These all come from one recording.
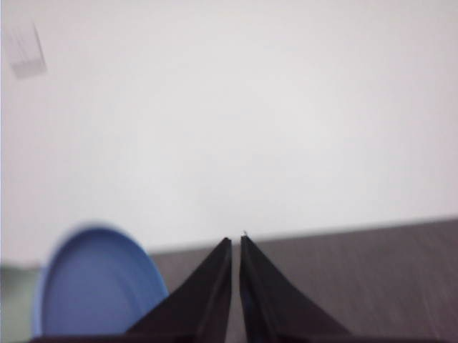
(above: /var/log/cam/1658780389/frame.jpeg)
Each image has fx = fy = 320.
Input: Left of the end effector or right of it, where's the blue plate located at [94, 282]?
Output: left
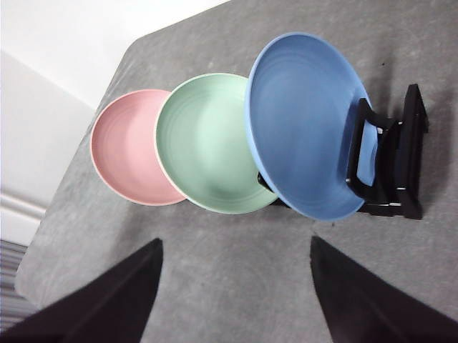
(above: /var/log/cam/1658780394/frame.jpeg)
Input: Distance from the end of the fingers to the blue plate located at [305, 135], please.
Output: approx. 25.9 centimeters
